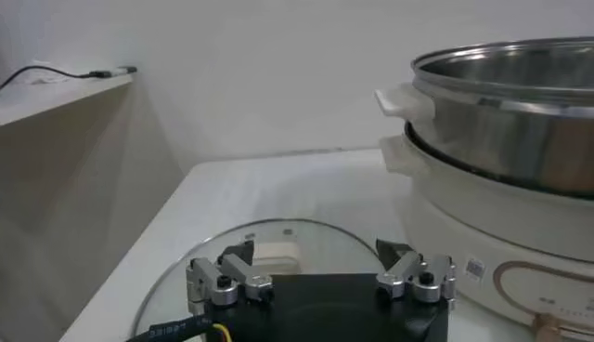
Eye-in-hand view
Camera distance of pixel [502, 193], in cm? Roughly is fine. Depth: 24 cm.
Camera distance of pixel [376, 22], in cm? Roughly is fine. Depth: 57 cm.
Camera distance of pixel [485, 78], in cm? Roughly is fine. Depth: 39 cm.
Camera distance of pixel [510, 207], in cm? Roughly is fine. Depth: 24 cm.
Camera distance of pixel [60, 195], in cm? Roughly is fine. Depth: 77 cm.
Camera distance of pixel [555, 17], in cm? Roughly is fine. Depth: 55 cm.
